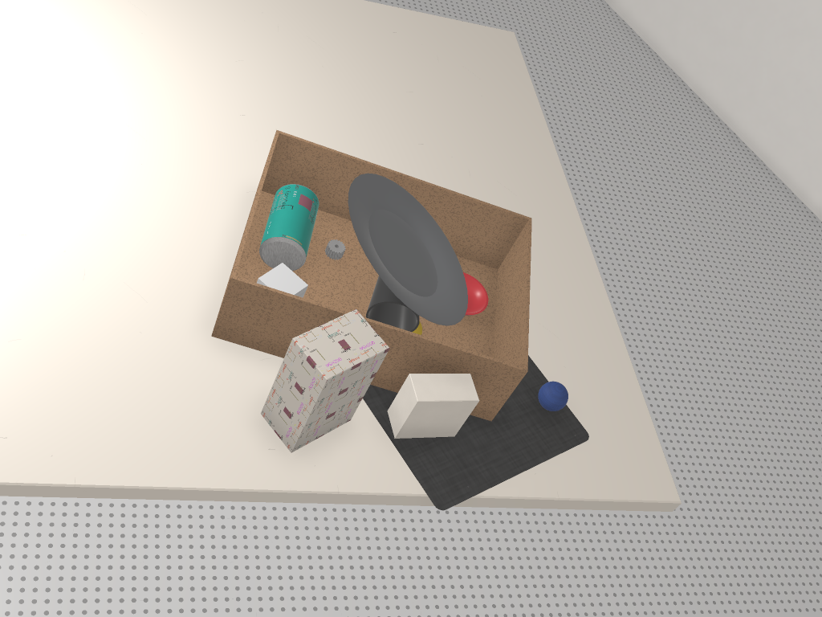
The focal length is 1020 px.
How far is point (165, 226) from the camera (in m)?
1.43
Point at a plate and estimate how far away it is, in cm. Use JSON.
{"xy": [408, 249], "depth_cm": 142.0}
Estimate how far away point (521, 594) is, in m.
2.10
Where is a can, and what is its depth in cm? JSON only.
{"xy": [290, 226], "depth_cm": 141.8}
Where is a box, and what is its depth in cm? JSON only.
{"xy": [433, 405], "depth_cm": 129.1}
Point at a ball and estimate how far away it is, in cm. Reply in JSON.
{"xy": [553, 396], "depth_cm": 143.2}
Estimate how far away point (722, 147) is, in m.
3.49
